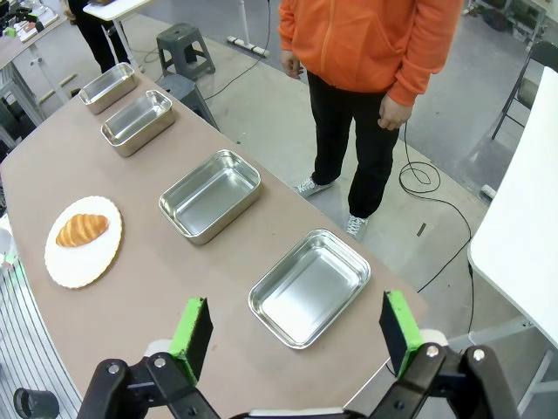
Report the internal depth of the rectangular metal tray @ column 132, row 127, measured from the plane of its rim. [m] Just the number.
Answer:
0.047
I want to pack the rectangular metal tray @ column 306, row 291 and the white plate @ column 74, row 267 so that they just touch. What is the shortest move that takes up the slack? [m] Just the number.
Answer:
0.301
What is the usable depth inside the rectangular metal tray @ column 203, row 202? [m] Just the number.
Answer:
0.050
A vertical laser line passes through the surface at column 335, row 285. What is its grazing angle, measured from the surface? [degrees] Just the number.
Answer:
89
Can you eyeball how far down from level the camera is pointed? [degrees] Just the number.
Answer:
60
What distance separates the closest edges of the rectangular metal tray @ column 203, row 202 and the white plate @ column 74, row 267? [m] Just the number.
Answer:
0.107
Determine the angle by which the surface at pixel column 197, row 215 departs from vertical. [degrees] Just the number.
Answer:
88
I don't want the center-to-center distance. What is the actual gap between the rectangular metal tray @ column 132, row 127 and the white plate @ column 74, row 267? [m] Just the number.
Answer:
0.116
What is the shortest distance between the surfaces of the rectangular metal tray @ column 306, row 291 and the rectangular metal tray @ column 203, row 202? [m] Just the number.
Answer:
0.125
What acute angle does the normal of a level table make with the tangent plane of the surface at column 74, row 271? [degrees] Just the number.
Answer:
83
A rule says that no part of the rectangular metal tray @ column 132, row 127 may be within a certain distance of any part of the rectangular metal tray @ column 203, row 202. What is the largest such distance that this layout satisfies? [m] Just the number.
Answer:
0.191
